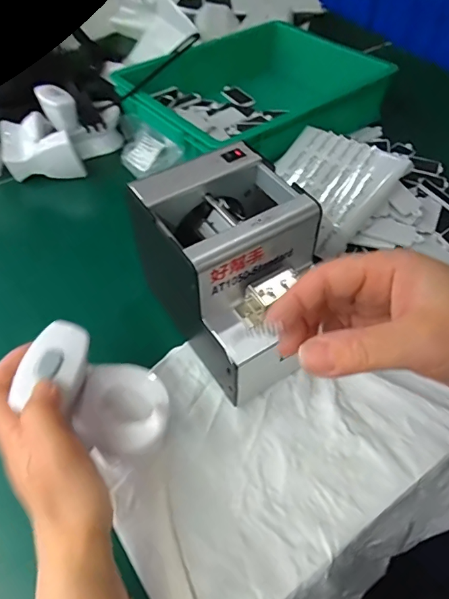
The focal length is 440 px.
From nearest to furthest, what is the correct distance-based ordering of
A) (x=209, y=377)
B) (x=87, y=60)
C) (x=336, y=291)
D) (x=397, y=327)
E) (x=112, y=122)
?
(x=397, y=327), (x=336, y=291), (x=209, y=377), (x=112, y=122), (x=87, y=60)

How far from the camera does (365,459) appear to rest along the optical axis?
379 mm

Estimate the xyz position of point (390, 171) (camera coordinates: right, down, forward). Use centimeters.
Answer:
(19.5, -15.1, 51.5)

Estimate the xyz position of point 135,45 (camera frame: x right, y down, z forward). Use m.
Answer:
(-0.167, -0.480, 0.828)

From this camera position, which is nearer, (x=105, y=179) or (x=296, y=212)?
(x=296, y=212)

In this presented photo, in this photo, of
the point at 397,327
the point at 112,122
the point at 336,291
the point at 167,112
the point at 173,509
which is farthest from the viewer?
the point at 112,122

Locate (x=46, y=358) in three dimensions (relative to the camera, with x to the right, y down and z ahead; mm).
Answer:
(-122, 40, 300)

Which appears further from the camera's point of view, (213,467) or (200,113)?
(200,113)

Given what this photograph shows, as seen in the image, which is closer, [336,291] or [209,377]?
[336,291]

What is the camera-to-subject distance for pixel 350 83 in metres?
0.665

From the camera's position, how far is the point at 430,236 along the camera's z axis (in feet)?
1.691

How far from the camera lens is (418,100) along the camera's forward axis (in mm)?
763

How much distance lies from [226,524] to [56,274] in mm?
476

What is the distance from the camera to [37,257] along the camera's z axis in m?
0.669

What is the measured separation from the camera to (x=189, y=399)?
0.417 m

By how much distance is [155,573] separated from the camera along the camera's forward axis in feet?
1.078

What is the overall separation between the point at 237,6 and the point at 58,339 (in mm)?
878

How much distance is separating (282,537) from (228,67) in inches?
27.16

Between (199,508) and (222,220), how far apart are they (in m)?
0.245

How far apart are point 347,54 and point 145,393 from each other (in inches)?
23.14

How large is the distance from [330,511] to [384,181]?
1.195 ft

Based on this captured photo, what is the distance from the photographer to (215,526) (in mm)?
349

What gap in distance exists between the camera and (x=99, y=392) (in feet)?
1.119
